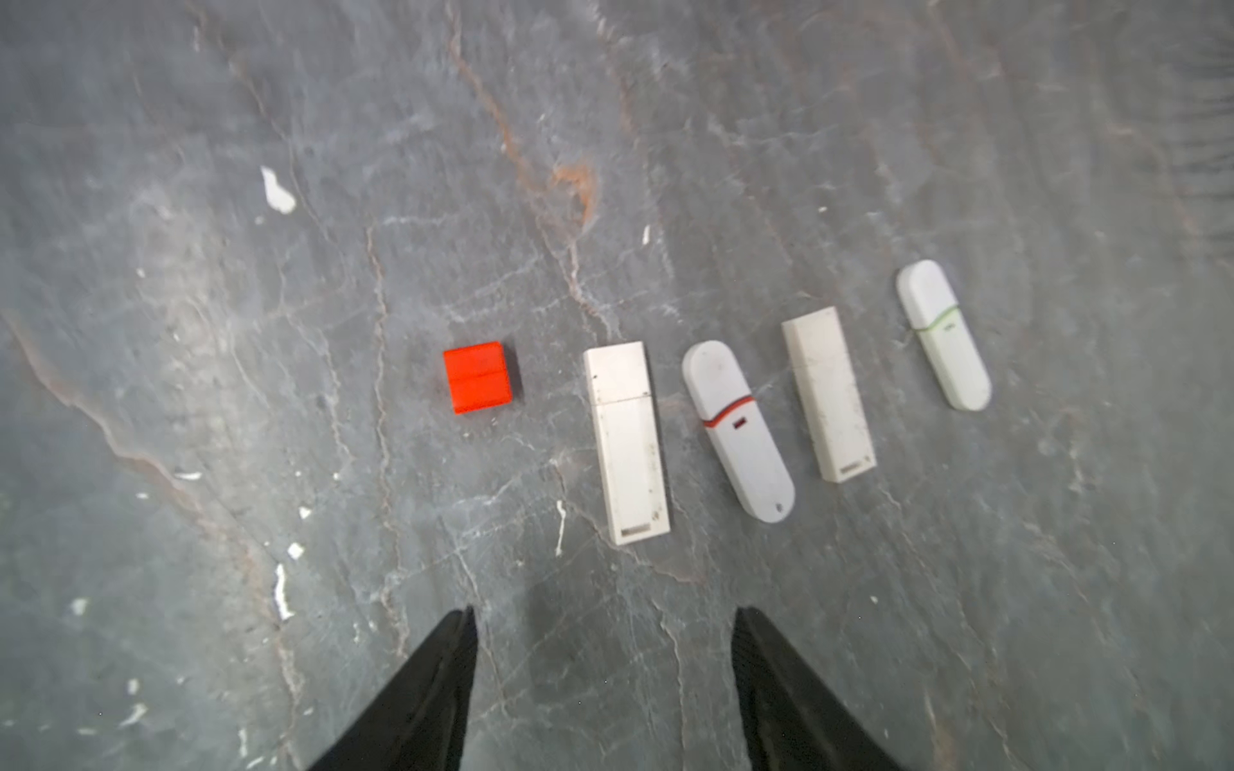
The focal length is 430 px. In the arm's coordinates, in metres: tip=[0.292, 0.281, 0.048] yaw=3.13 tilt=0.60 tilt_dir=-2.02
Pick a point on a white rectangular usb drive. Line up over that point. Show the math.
White rectangular usb drive: at (619, 387)
Where the gripper would land: (572, 569)
Offset right in the picture ≈ 0.012 m
Offset up in the picture ≈ 0.052 m
Picture right, in the arm's axes = (cos(yaw), sin(yaw)) = (cos(3.13), sin(3.13)) = (-1.000, 0.012)
Picture up, in the arm's axes = (-sin(yaw), cos(yaw)) = (-0.012, -1.000)
Move = offset right × picture right + offset up × picture up = 0.012 × (-1.000, 0.012) + 0.052 × (-0.012, -1.000) = (-0.013, -0.052) m
Target = tip + move = (0.292, 0.281) + (-0.013, -0.052) = (0.279, 0.229) m
Length of the move = √((-0.013)² + (-0.052)²) = 0.054 m
Already lined up (within 0.02 m)? 0.054 ≥ 0.02, so no
